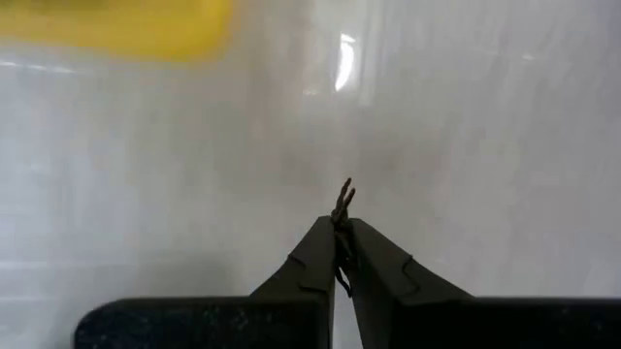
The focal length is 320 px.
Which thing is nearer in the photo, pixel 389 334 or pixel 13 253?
pixel 389 334

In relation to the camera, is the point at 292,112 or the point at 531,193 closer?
the point at 292,112

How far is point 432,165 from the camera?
5.40 inches

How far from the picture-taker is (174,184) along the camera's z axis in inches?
4.81

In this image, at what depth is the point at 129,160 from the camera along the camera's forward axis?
0.12 metres

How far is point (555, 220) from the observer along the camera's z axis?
157 mm

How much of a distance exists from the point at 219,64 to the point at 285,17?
0.03 metres

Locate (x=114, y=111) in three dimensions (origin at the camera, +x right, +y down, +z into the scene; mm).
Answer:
(-71, -24, 111)

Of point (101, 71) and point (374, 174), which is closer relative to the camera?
point (101, 71)

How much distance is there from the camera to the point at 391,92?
0.12 meters

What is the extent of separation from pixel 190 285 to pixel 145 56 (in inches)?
3.68

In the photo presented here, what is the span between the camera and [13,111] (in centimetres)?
10.6

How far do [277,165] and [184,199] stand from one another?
0.04m

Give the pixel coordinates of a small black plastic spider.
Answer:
[342,206]

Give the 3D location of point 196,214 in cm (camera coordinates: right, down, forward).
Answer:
(-4.7, 1.5, 12.7)

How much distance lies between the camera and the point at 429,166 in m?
0.14

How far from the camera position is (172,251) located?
5.13 inches
